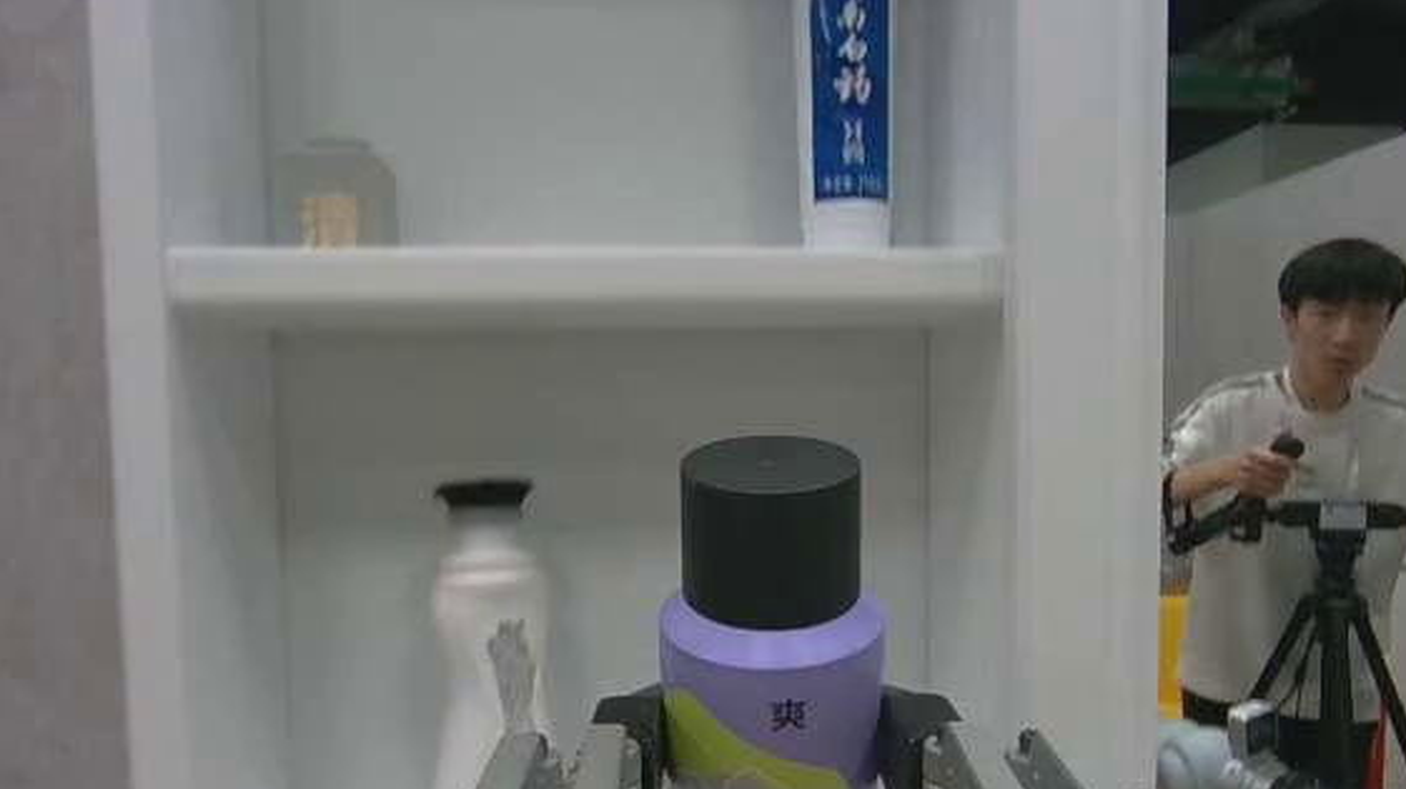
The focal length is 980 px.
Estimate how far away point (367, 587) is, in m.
0.395
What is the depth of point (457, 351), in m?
0.393
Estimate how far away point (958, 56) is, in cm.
33.9
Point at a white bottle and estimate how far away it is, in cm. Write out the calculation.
Pixel: (492, 592)
Endpoints: (444, 654), (542, 654)
Apparent size = 542 - 444 = 98 px
Actual size ≈ 3.3 cm
Distance from the camera = focal length × actual size / apparent size = 980 × 3.3 / 98 = 33.0 cm
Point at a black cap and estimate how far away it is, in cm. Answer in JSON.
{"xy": [479, 492], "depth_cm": 34.4}
